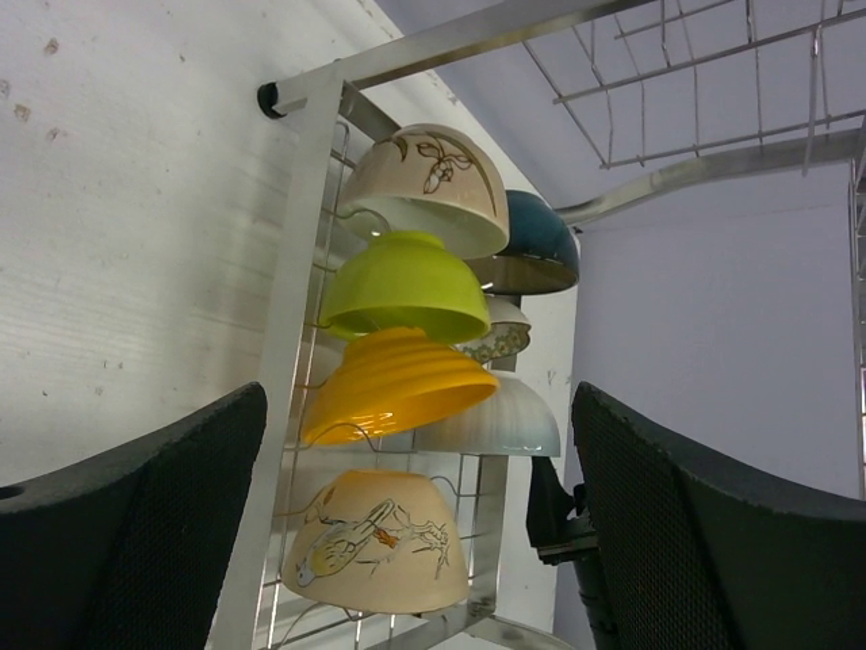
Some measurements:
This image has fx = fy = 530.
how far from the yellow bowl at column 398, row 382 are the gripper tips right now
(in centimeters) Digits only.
13.5
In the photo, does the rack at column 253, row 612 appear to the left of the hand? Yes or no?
yes
